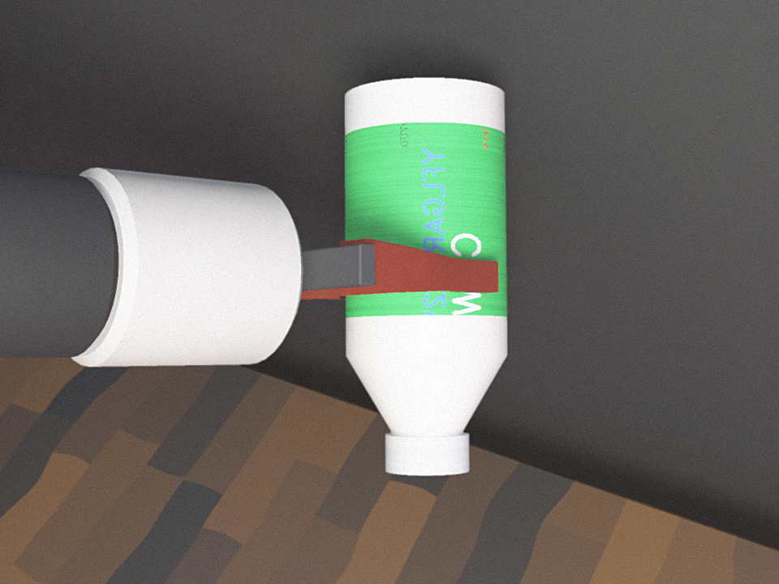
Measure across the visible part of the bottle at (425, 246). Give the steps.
Actual size ~ 13.6 cm
Edge pixels: (424, 78), (427, 474)
Size in the image = sqrt((427 - 424)**2 + (474 - 78)**2) = 396 px
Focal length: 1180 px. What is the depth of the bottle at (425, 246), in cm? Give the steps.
Depth = focal length * actual size / size in the image = 1180 * 13.6 / 396 = 40.5 cm
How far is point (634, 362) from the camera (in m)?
0.57
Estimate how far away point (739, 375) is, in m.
0.53
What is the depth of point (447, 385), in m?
0.40
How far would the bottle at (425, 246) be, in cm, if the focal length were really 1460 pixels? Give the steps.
Depth = focal length * actual size / size in the image = 1460 * 13.6 / 396 = 50.1 cm
